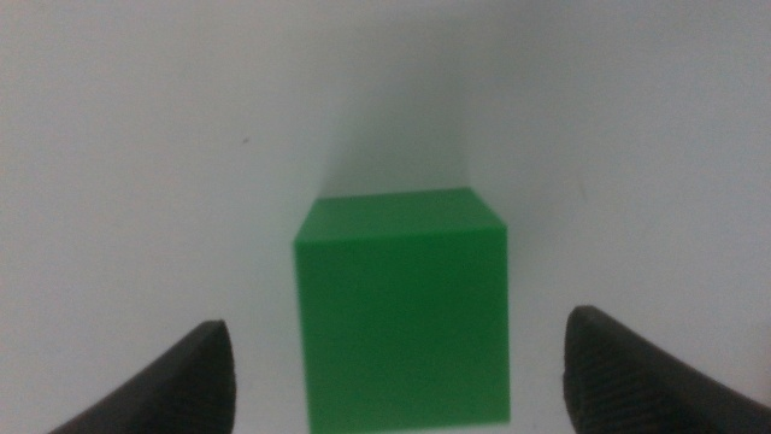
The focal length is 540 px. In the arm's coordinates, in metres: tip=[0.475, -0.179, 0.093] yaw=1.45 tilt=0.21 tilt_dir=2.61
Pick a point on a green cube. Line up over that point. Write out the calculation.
Green cube: pixel (404, 310)
Where the gripper would land: (398, 342)
Gap right in the image ≈ 0.001 m
Gap up in the image ≈ 0.008 m
Image right, in the arm's axes = (cos(yaw), sin(yaw)) = (cos(1.45), sin(1.45)) = (0.121, 0.993)
Image up, in the arm's axes = (-sin(yaw), cos(yaw)) = (-0.993, 0.121)
Move = gap right * image right + gap up * image up = 0.001 * (0.121, 0.993) + 0.008 * (-0.993, 0.121) = (-0.008, 0.002) m
Goal = tip + move = (0.475, -0.179) + (-0.008, 0.002) = (0.467, -0.177) m
Length of the move = sqrt((-0.008)^2 + 0.002^2) = 0.008 m
Lined up already (within 0.02 m)? 0.008 < 0.02, so yes
